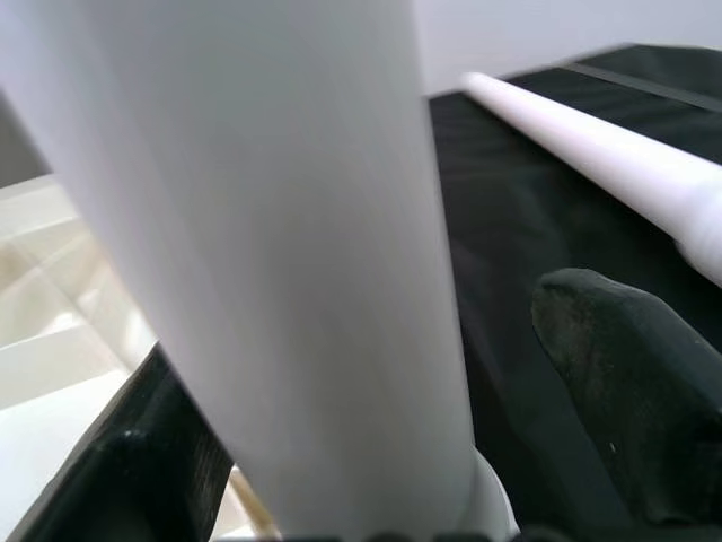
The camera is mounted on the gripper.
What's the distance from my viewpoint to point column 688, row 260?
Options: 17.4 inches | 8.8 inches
8.8 inches
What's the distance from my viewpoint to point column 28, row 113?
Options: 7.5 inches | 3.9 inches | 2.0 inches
2.0 inches
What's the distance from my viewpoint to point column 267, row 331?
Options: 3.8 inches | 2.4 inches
2.4 inches
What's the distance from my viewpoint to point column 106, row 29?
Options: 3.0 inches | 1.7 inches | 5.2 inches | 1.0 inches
1.7 inches
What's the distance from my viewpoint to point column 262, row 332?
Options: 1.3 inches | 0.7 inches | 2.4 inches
2.4 inches
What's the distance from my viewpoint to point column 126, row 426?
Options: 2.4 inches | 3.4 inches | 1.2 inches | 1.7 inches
2.4 inches
